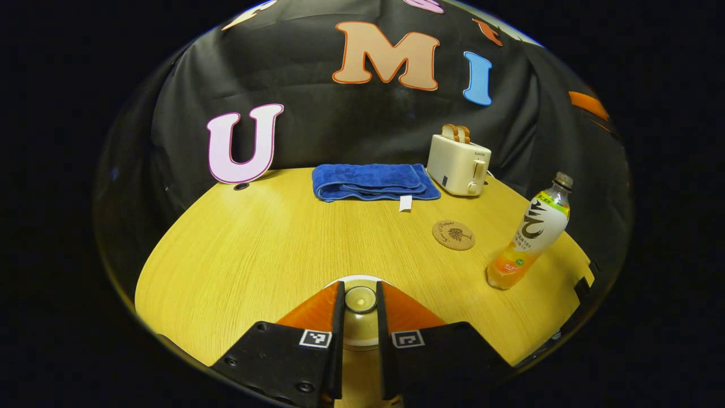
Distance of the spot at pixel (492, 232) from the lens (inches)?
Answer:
12.5
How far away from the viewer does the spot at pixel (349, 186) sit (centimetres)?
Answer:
42.9
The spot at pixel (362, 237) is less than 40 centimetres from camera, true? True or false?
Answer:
true
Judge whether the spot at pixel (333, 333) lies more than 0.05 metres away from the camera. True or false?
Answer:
true
